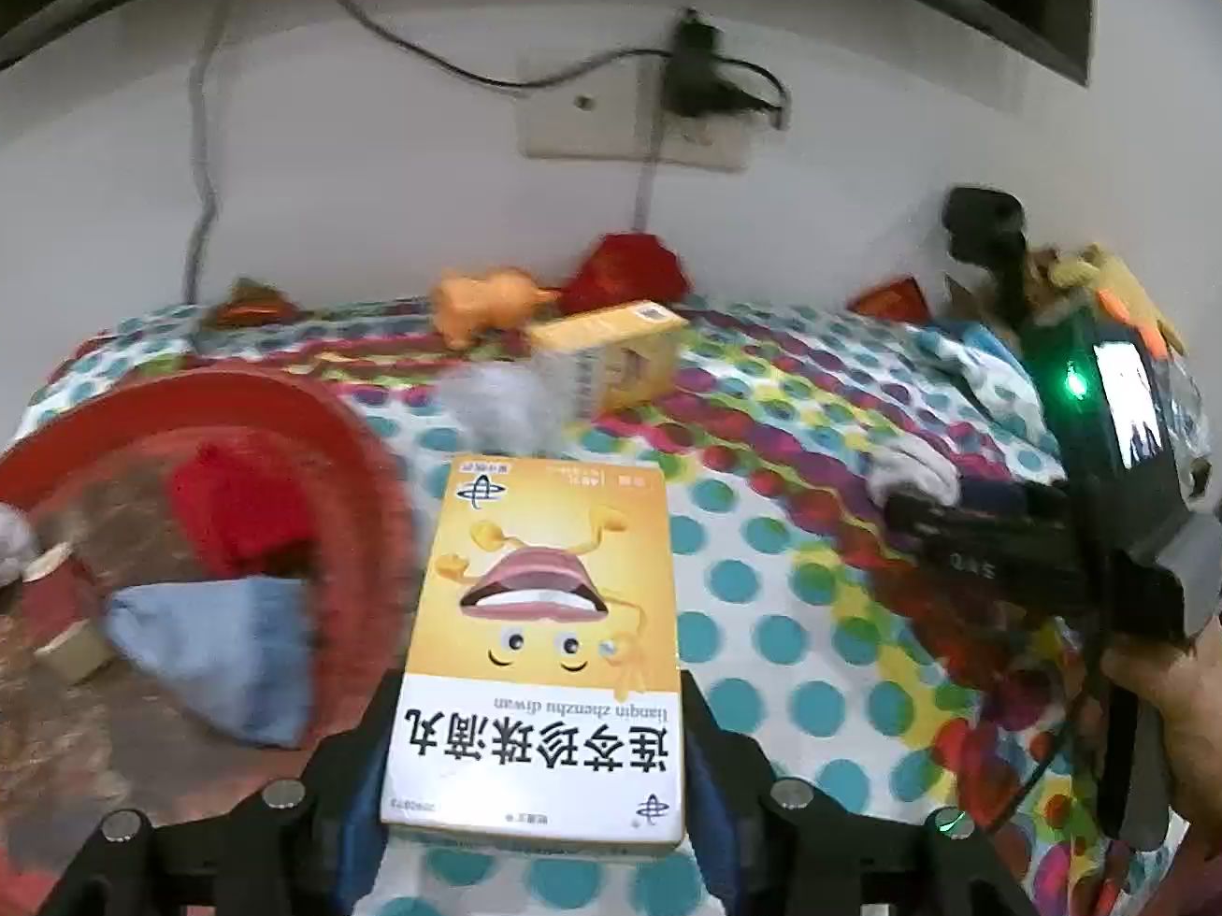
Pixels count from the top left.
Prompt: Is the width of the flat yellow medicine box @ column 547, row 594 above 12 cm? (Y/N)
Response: N.

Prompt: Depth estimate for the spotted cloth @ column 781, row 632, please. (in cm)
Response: 21.6 cm.

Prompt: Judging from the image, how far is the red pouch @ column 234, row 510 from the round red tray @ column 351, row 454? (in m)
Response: 0.067 m.

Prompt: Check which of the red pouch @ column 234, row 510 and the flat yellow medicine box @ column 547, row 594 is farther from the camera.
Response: The red pouch.

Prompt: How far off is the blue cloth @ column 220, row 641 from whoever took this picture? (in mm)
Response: 163 mm.

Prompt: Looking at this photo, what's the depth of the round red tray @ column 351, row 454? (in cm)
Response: 25.2 cm.

